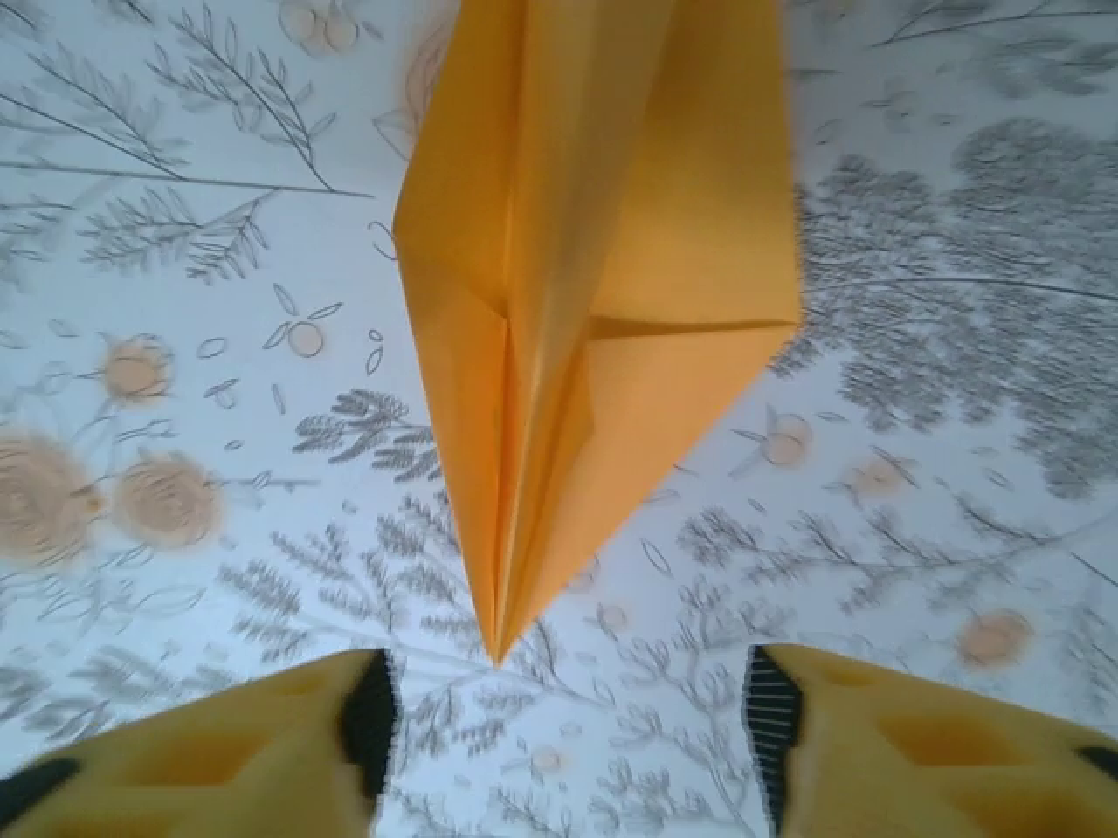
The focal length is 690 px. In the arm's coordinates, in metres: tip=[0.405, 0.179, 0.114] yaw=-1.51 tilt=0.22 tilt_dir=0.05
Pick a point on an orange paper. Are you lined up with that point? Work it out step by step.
Orange paper: pixel (596, 231)
Going straight down, the gripper lands at: (565, 476)
Offset right in the picture ~ 0.007 m
Offset up in the picture ~ 0.063 m
Picture right, in the arm's axes = (cos(yaw), sin(yaw)) = (cos(-1.51), sin(-1.51)) = (0.061, -0.998)
Picture up, in the arm's axes = (-sin(yaw), cos(yaw)) = (0.998, 0.061)
Move = offset right * picture right + offset up * picture up = 0.007 * (0.061, -0.998) + 0.063 * (0.998, 0.061) = (0.063, -0.003) m
Goal = tip + move = (0.405, 0.179) + (0.063, -0.003) = (0.468, 0.176) m
Distance to move = sqrt(0.063**2 + (-0.003)**2) = 0.063 m
Lined up (within 0.02 m)? 0.063 >= 0.02, so no
